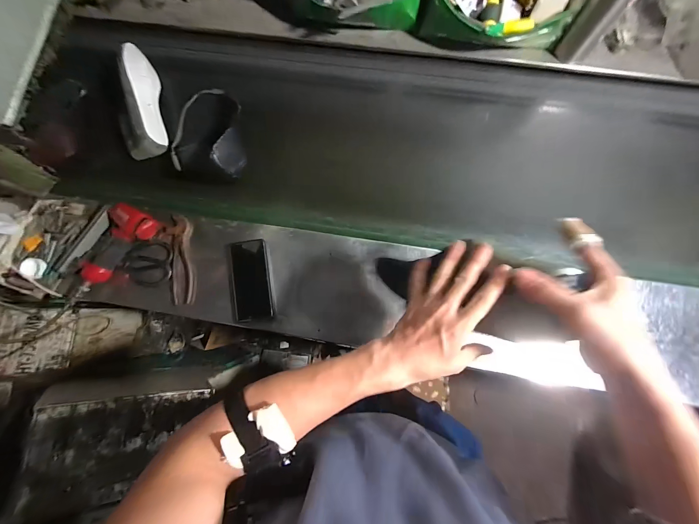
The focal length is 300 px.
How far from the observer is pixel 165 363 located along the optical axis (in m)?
1.203

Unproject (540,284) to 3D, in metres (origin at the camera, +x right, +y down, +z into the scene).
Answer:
(0.202, 0.024, 0.317)

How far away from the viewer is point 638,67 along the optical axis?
72.9 centimetres

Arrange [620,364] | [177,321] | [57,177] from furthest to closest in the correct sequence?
[177,321], [57,177], [620,364]

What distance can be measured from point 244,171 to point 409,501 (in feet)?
2.434

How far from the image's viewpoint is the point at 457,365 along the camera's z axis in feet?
1.231

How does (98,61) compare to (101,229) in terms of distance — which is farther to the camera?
(98,61)

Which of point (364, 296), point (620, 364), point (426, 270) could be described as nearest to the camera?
point (620, 364)

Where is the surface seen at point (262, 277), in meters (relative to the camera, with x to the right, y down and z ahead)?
(-0.183, 0.032, 0.631)

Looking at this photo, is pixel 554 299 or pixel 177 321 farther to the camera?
pixel 177 321

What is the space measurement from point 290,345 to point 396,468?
1202mm

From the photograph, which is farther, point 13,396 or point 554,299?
point 13,396

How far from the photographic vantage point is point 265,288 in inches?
24.74

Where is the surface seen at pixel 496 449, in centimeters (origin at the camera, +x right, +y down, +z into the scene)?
(58.9, 75.2, 120.4)

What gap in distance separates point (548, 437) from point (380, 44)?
1477 mm

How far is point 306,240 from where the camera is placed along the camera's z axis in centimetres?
64.4

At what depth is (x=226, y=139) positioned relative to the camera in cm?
63.0

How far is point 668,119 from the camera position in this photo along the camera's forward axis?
0.683 m

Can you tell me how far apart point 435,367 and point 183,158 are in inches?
28.16

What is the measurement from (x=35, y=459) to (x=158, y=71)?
0.963 metres

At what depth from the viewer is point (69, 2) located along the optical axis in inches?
27.63

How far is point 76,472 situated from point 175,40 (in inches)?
40.25

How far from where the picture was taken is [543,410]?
1202mm
